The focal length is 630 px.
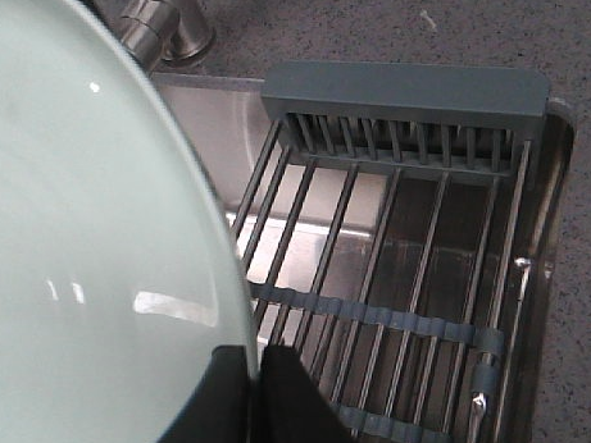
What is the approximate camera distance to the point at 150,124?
5.31 inches

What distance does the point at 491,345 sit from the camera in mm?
345

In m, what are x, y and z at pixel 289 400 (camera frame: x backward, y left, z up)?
(-0.094, 0.001, -0.027)

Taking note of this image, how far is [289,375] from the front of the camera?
0.335ft

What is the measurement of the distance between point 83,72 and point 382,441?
11.55 inches

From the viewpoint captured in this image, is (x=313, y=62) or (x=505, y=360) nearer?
(x=505, y=360)

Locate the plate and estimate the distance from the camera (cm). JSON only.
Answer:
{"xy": [16, 268], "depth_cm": 15.4}

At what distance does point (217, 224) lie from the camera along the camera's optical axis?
4.95 inches

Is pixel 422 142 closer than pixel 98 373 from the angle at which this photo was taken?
No

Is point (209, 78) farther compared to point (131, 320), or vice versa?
point (209, 78)

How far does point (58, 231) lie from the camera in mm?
150

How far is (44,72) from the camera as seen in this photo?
146mm

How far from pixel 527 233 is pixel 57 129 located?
12.08 inches

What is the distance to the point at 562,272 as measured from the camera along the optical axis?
0.332 m

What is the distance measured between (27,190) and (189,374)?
6.0cm

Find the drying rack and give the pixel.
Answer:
(399, 311)

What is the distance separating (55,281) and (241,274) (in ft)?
0.170

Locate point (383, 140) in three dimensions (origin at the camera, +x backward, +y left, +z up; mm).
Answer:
(-448, -61, 57)

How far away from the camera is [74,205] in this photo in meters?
0.149
